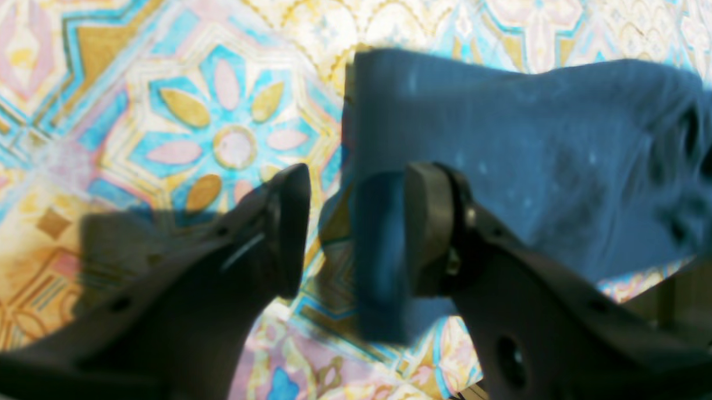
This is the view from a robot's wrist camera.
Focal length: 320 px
Estimate how far from the lens pixel column 31, row 196 is. -> Maybe 4.1 inches.
please estimate depth for pixel column 456, row 268 -> I'd estimate 3.4 inches.
What's the distance from my viewpoint to pixel column 400, row 154? -> That's 5.5 inches.
Order pixel column 369, row 313 and pixel column 167, row 206 by distance to the camera: which is closest? -> Pixel column 167, row 206 is closest.
For this image, determine the depth of pixel column 111, row 286. -> 4.5 inches.
Where along the depth axis is pixel column 463, row 289, counting from the camera? -> That's 3.5 inches.
